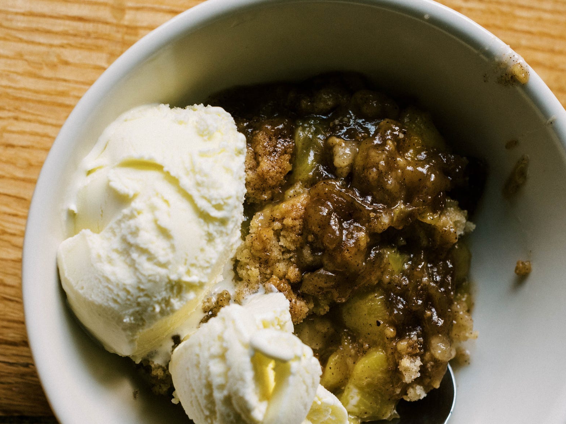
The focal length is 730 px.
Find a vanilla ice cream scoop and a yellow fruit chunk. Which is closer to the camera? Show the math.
Vanilla ice cream scoop: pixel (152, 222), depth ≈ 19.0 cm
Yellow fruit chunk: pixel (370, 388), depth ≈ 21.9 cm
Comparison: 19.0 < 21.9
Closer: vanilla ice cream scoop
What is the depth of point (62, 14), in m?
0.229
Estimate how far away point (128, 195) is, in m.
0.188
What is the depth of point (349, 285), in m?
0.214
